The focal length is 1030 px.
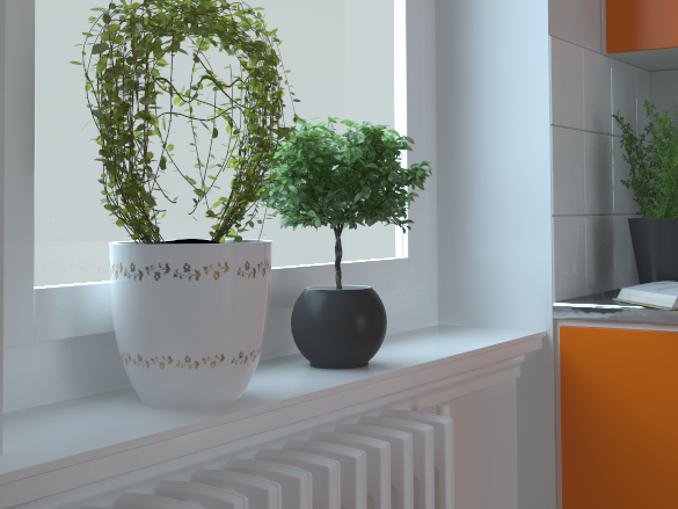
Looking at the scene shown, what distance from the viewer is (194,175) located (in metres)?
1.57

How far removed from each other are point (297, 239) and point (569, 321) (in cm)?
64

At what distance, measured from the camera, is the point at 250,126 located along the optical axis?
1477 millimetres

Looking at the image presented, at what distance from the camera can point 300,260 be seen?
5.93 feet

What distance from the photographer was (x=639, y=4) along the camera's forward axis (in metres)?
2.28

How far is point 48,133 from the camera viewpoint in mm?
1339

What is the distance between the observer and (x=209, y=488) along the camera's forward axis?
123 centimetres

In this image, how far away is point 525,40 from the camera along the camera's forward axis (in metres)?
2.11

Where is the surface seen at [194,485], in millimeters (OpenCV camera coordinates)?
(-171, 271, 1245)

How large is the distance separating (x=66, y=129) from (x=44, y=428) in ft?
1.30

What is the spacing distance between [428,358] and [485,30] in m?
0.79

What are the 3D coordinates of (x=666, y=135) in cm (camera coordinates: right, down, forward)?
(71, -26, 220)

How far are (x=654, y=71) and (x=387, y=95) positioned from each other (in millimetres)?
949

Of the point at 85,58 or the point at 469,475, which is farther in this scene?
the point at 469,475

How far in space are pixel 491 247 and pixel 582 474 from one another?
49cm

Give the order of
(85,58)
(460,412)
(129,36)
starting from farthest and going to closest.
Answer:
(460,412) → (85,58) → (129,36)

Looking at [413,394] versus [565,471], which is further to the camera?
[565,471]

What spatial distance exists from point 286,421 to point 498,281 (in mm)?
885

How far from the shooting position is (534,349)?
209cm

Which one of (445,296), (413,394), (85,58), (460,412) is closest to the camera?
(85,58)

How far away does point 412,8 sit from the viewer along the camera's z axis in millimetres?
2094

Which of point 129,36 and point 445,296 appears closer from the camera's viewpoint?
point 129,36

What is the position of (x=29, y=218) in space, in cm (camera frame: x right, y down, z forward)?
(-39, -5, 131)
